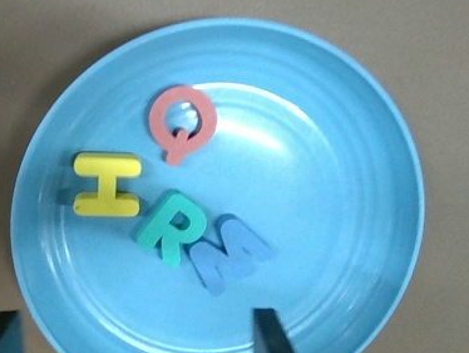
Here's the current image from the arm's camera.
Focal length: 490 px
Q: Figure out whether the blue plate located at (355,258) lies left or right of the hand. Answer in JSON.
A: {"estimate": "right"}
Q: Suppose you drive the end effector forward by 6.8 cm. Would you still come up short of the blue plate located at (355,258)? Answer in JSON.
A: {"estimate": true}
